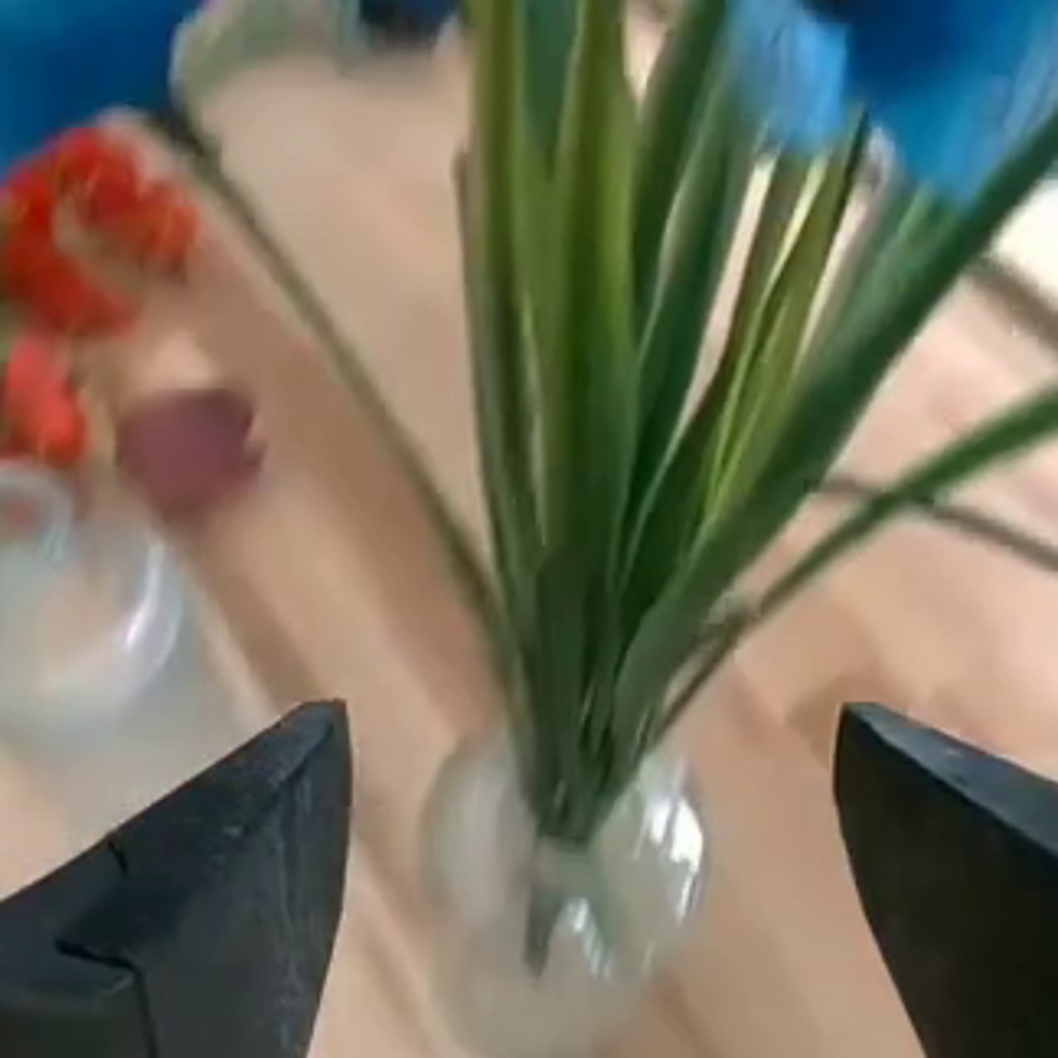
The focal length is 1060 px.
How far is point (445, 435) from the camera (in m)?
0.39
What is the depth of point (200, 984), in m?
0.07
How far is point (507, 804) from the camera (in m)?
0.18
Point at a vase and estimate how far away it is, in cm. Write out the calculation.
Location: (566, 919)
Edges: (436, 902), (690, 922)
Span in the image = √((690 − 436)² + (922 − 902)²) = 255 px
True span ≈ 4.6 cm
Depth = focal length × true span ÷ span in the image = 1060 × 4.6 ÷ 255 = 19.1 cm
